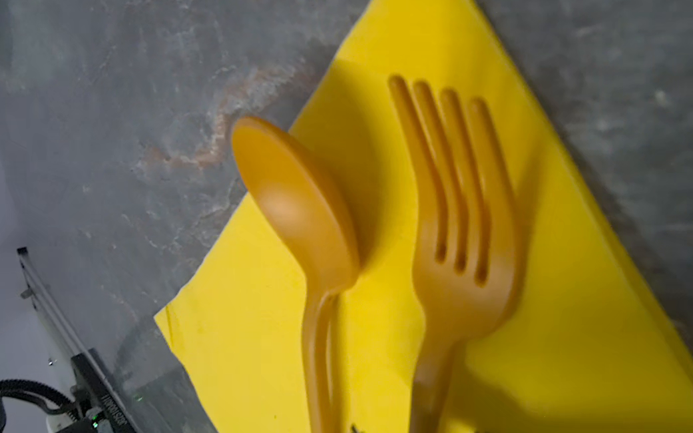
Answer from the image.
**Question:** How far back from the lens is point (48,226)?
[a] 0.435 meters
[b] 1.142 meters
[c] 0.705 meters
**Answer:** a

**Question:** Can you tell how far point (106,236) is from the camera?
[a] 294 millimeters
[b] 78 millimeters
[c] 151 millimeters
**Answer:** a

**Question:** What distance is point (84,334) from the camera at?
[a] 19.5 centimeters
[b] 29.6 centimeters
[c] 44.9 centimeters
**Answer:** c

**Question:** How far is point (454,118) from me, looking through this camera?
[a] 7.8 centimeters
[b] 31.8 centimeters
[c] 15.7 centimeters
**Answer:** a

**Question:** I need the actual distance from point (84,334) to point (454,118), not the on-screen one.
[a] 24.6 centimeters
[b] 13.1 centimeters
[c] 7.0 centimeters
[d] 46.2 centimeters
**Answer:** d

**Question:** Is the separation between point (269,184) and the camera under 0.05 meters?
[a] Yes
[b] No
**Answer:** b

